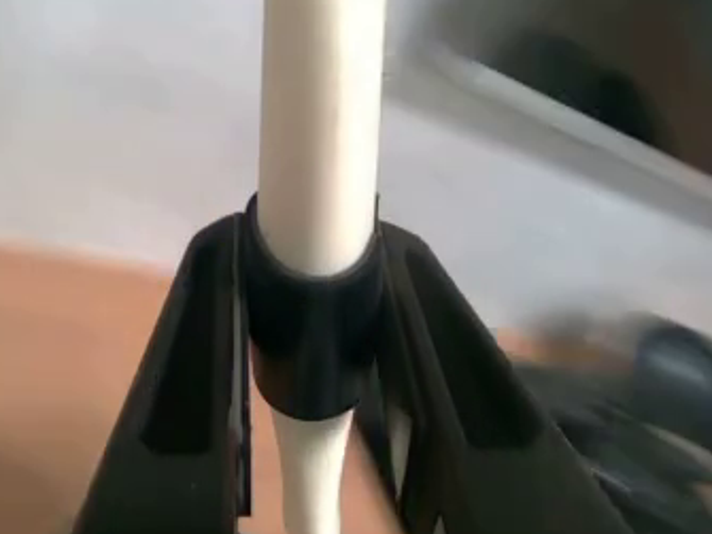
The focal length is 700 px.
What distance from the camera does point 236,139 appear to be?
2.523 feet

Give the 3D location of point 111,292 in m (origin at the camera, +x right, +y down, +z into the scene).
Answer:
(-0.278, 0.029, 0.747)

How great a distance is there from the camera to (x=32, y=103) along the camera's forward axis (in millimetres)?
639

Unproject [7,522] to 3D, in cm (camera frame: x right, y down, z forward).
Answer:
(-26.5, 19.4, 48.4)

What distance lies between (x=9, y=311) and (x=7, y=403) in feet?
0.361

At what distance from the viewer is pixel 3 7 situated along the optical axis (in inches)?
22.14

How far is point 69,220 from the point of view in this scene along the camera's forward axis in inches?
29.15

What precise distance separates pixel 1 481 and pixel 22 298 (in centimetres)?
20.9

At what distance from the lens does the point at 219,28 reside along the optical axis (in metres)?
0.672

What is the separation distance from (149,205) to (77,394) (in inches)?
10.04

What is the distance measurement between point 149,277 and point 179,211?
0.291 feet

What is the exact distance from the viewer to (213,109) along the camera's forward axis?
2.372 feet

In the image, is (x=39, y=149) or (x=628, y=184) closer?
(x=39, y=149)

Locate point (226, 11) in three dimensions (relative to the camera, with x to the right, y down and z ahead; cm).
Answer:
(-12.8, -24.9, 65.9)

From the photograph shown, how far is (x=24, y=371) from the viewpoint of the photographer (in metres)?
0.590

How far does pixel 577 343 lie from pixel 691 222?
23.6cm

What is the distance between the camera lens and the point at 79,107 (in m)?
0.666

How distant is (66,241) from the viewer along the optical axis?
74.2 cm

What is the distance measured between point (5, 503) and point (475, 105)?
54.4cm
